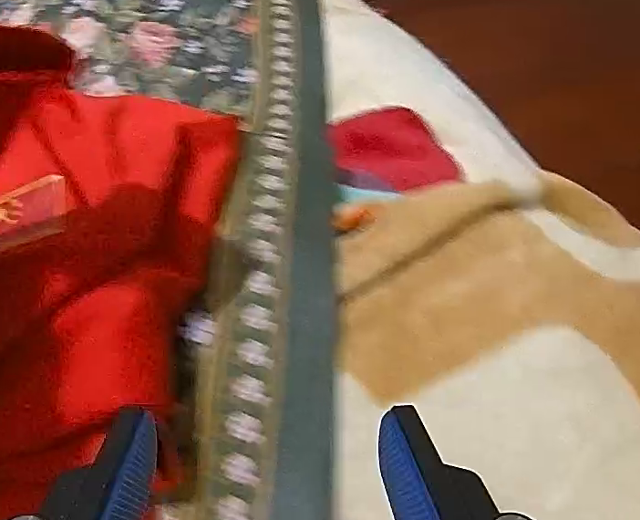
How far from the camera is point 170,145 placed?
32.9 centimetres

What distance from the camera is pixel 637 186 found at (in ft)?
3.027

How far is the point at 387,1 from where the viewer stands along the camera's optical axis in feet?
4.780

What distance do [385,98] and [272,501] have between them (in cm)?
30.9

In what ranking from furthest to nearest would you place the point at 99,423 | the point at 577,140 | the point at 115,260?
the point at 577,140 > the point at 115,260 > the point at 99,423

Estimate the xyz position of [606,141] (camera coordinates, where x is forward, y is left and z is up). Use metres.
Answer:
(1.007, -0.581, 0.239)

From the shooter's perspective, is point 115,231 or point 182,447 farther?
point 115,231

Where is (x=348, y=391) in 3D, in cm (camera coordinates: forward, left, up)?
(22.8, -1.2, -5.4)

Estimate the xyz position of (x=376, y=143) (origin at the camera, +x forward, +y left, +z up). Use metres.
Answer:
(0.381, -0.040, 0.080)

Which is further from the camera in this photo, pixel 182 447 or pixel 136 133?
pixel 136 133

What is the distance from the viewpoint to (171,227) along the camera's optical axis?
29.0 centimetres

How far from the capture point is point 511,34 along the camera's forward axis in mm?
1277

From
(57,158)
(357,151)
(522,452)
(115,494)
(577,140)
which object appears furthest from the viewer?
(577,140)

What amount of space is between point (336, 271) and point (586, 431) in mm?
137

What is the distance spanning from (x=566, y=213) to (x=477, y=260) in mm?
71

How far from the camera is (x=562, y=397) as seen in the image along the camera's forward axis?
19.9cm

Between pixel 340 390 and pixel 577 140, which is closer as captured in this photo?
pixel 340 390

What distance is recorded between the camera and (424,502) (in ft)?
0.290

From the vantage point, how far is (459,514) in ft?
0.267

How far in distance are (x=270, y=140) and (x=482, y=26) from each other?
1.192 m

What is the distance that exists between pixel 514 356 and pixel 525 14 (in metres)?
1.399

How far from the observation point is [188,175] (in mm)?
314

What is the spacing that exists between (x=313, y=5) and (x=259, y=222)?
0.981ft
